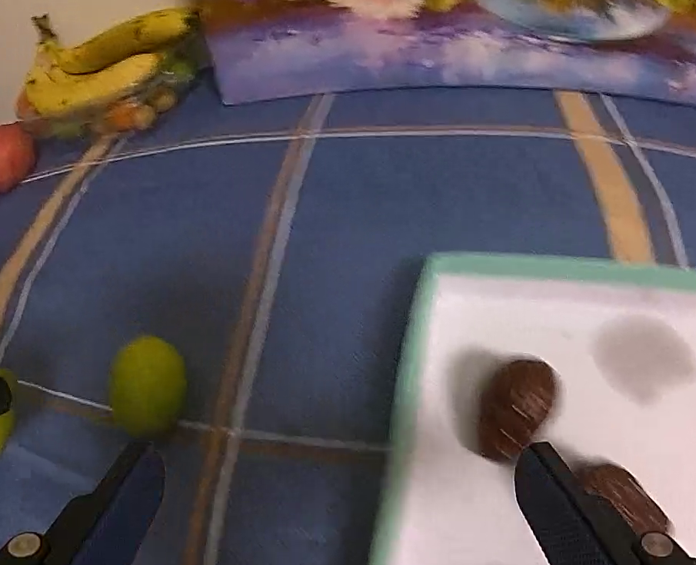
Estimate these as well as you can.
Determine whether the surface at (x=155, y=322) is located at a distance greater than 10 cm from the camera. yep
So how far away from us is the surface at (x=224, y=174) in this picture? 33.2 cm
Range to the surface at (x=173, y=558)? 17.6 cm
